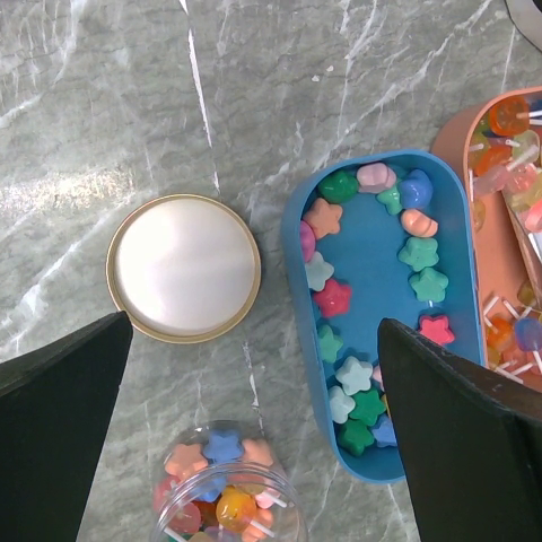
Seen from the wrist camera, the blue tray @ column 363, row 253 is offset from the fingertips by 6 centimetres right.
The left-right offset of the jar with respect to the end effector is 2 centimetres left.
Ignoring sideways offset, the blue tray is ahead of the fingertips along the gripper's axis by 11 centimetres.
